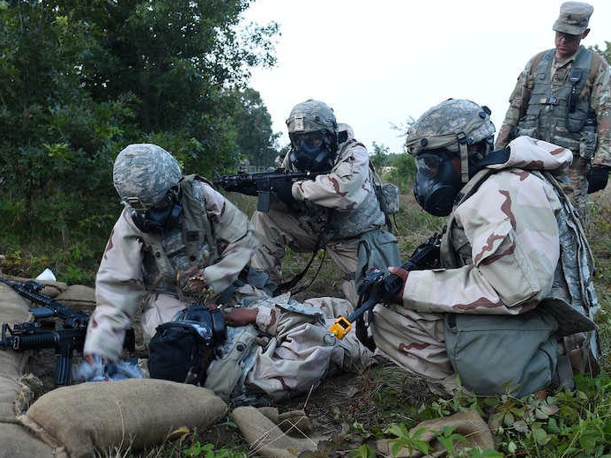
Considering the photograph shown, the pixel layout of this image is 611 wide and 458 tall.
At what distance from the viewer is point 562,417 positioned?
2.41 metres

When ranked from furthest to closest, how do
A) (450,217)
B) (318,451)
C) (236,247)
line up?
(236,247), (450,217), (318,451)

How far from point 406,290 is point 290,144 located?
2382mm

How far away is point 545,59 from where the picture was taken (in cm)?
513

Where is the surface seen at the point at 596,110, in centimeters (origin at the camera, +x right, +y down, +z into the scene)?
(243, -99, 497)

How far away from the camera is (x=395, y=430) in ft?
7.15

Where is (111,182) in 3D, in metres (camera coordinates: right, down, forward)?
(-1.84, -0.44, 5.51)

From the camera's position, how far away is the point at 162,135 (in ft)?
19.7

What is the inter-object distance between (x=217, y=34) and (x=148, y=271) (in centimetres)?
383

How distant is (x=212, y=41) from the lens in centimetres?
641

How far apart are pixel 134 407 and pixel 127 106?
4481 millimetres

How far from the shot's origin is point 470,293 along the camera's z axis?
2540 mm

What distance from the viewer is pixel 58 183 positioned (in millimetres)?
5476

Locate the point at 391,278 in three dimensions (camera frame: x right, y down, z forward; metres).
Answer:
(0.39, 0.23, 2.71)

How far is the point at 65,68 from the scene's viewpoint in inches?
223

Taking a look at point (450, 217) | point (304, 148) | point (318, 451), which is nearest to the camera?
point (318, 451)

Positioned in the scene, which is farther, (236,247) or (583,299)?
(236,247)

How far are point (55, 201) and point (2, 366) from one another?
2.52m

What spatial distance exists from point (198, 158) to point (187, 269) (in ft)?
10.3

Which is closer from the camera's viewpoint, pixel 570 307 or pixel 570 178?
pixel 570 307

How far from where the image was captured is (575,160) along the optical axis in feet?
16.8

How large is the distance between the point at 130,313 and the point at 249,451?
1249 millimetres

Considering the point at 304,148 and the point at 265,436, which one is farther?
the point at 304,148
